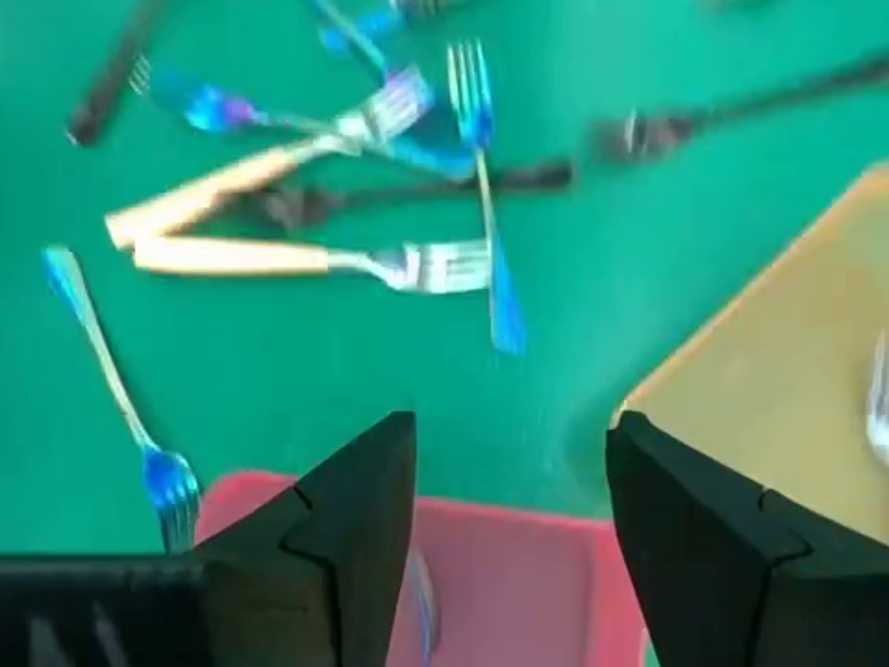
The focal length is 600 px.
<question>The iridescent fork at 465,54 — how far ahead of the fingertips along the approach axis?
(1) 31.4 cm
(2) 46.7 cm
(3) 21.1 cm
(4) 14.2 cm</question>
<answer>1</answer>
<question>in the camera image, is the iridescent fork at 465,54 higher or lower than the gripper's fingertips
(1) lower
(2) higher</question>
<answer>2</answer>
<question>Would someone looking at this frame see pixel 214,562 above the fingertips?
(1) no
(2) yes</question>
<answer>1</answer>
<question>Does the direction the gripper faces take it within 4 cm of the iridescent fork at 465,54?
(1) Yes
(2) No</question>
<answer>2</answer>
